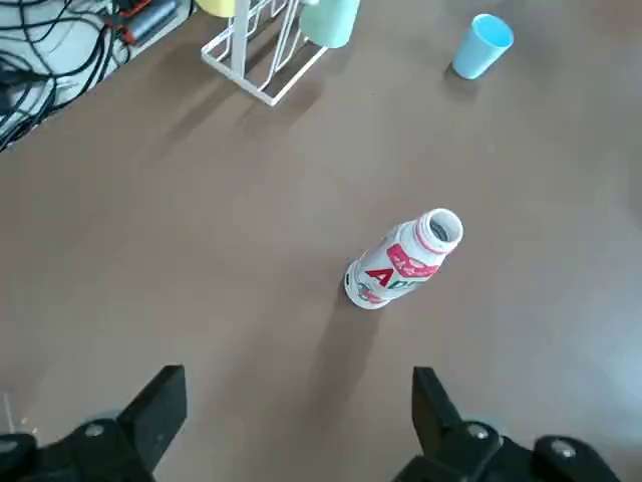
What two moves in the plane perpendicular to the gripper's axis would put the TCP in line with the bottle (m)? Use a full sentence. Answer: Move the gripper 0.081 metres to the right and 0.008 metres up.
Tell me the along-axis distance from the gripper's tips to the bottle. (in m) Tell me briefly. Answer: 0.220 metres or so.
